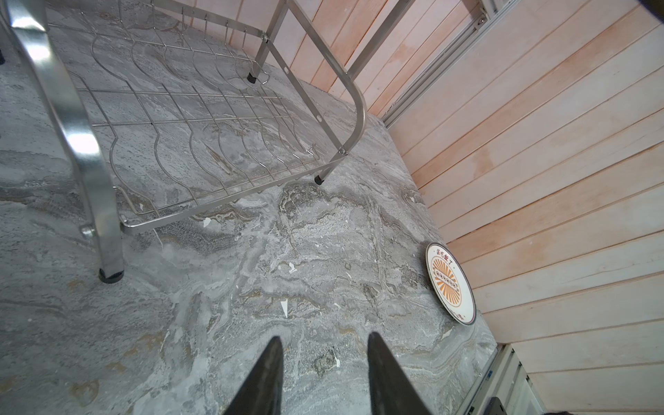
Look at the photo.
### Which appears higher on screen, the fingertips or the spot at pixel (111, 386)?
The fingertips are higher in the camera image.

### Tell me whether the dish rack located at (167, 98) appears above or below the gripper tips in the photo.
The dish rack located at (167, 98) appears above the gripper tips in the photo.

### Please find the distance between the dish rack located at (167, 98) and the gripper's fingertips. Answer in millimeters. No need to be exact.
My estimate: 360 mm.

